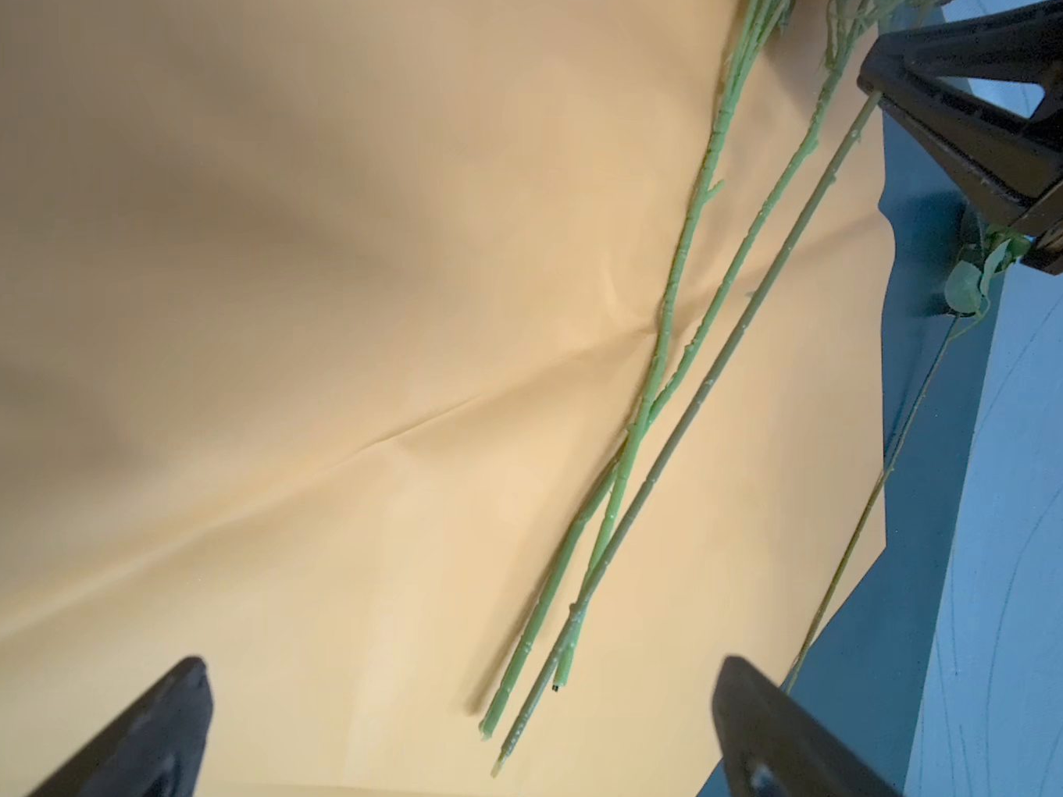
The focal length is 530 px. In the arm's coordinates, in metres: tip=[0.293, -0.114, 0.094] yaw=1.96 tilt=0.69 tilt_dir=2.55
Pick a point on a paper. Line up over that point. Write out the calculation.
Paper: at (199, 243)
Going straight down, the gripper lands at: (300, 544)
Error right in the image ≈ -0.025 m
Error up in the image ≈ 0.082 m
Image right, in the arm's axes = (cos(yaw), sin(yaw)) = (cos(1.96), sin(1.96)) = (-0.379, 0.925)
Image up, in the arm's axes = (-sin(yaw), cos(yaw)) = (-0.925, -0.379)
Move = error right × image right + error up × image up = -0.025 × (-0.379, 0.925) + 0.082 × (-0.925, -0.379) = (-0.066, -0.054) m
Goal = tip + move = (0.293, -0.114) + (-0.066, -0.054) = (0.227, -0.168) m
Distance to move = √((-0.066)² + (-0.054)²) = 0.085 m
Lined up before moving (within 0.02 m)? 0.085 ≥ 0.02, so no
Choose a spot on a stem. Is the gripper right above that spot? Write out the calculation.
Stem: at (777, 263)
Going straight down, the gripper lands at: (300, 544)
Error right in the image ≈ 0.281 m
Error up in the image ≈ 0.099 m
Image right, in the arm's axes = (cos(yaw), sin(yaw)) = (cos(1.96), sin(1.96)) = (-0.379, 0.925)
Image up, in the arm's axes = (-sin(yaw), cos(yaw)) = (-0.925, -0.379)
Move = error right × image right + error up × image up = 0.281 × (-0.379, 0.925) + 0.099 × (-0.925, -0.379) = (-0.198, 0.222) m
Goal = tip + move = (0.293, -0.114) + (-0.198, 0.222) = (0.095, 0.108) m
Distance to move = √((-0.198)² + 0.222²) = 0.297 m
Lined up (within 0.02 m)? 0.297 ≥ 0.02, so no
